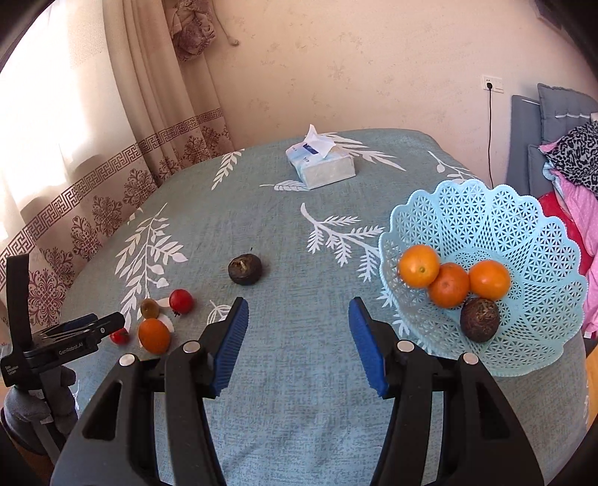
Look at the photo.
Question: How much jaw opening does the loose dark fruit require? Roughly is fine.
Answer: It's about 4 centimeters across.

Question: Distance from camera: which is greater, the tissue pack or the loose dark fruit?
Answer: The tissue pack sits farther back.

